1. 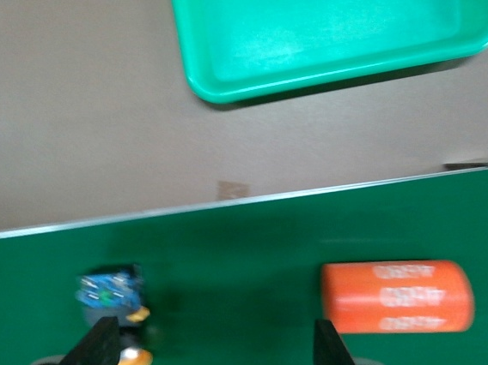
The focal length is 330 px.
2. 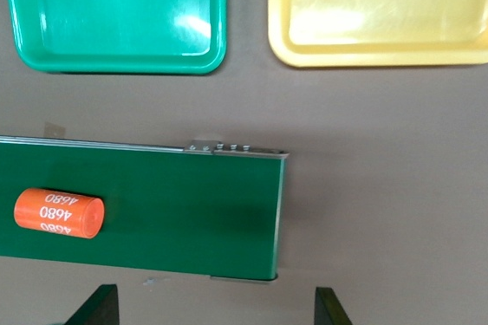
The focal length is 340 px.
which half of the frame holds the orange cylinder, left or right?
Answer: left
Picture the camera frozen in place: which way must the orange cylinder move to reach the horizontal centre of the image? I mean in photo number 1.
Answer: left
